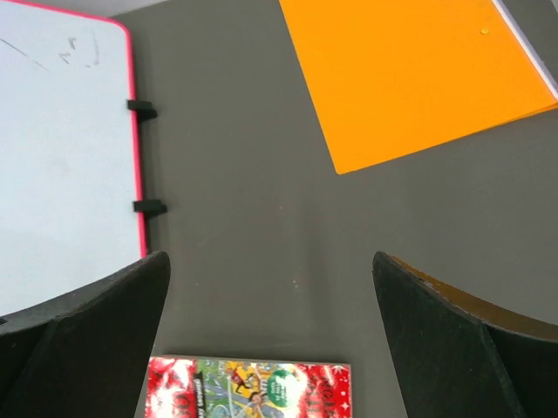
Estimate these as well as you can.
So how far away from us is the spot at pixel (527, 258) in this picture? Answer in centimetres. 32.0 cm.
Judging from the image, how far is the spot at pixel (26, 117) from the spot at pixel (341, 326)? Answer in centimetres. 41.1 cm.
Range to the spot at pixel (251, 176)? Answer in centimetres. 40.6 cm.
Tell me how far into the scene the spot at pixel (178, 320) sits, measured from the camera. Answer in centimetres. 37.1 cm.
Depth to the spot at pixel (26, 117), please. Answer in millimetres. 379 mm.
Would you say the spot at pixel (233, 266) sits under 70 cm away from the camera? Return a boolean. True
